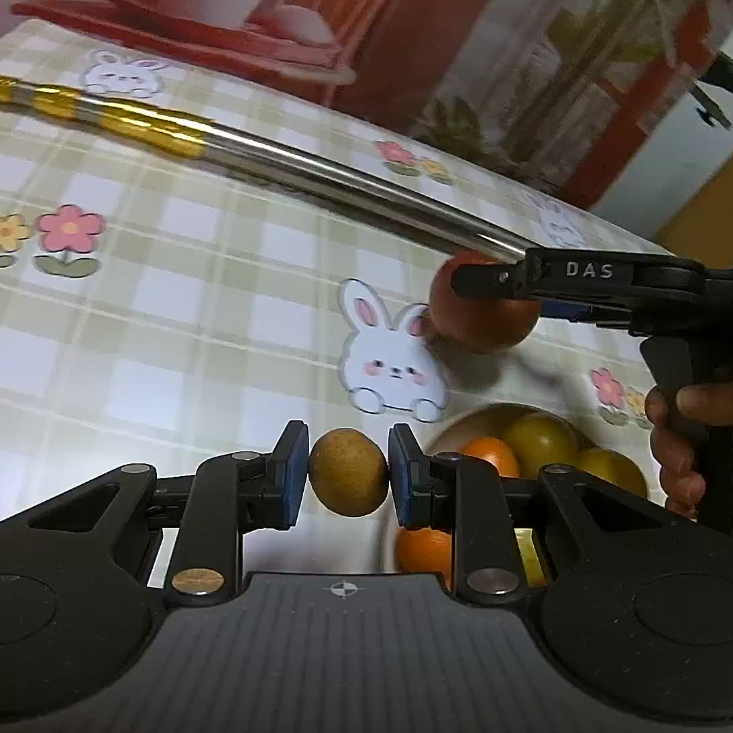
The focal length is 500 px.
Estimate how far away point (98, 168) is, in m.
0.29
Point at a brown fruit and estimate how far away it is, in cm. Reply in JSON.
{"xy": [349, 471], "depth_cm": 13.2}
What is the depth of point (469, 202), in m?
0.45
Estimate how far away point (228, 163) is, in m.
0.33
